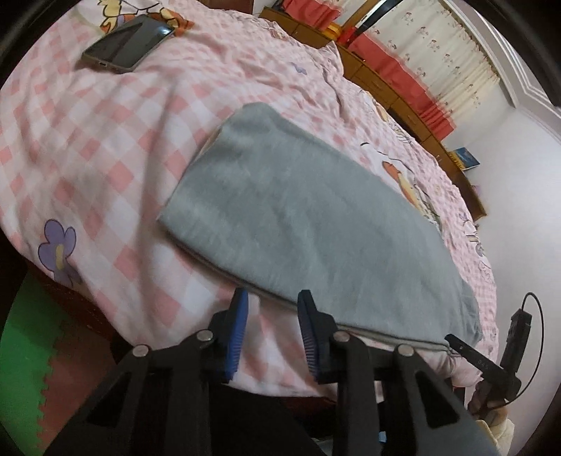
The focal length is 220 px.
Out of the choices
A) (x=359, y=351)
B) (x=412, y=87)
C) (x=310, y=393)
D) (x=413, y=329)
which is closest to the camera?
(x=359, y=351)

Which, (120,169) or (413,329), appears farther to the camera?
(413,329)

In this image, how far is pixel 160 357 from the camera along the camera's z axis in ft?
0.212

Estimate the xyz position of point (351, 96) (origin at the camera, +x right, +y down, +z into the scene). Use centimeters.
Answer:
(26.3, -46.7, 55.6)

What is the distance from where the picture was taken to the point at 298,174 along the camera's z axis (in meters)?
0.167

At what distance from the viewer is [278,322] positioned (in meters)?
0.141

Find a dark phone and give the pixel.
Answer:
(128, 44)

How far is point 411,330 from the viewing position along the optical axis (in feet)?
0.587

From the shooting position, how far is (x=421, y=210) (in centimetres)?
35.2

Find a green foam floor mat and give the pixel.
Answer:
(21,350)

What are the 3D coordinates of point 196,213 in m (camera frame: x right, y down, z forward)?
(-0.044, -0.015, 0.119)

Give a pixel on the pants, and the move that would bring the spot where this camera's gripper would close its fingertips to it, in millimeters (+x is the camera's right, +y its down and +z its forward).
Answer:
[309,224], offset (29, -46, 30)

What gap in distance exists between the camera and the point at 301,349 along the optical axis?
0.479 feet

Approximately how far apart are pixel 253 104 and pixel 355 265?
0.160 m

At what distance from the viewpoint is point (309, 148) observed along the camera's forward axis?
0.181 metres

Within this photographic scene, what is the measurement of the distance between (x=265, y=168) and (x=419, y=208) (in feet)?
1.156

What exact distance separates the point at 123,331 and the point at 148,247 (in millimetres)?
55

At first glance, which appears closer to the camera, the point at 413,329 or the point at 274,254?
the point at 274,254

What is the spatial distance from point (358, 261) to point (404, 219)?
112 millimetres

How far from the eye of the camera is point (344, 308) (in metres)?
0.156
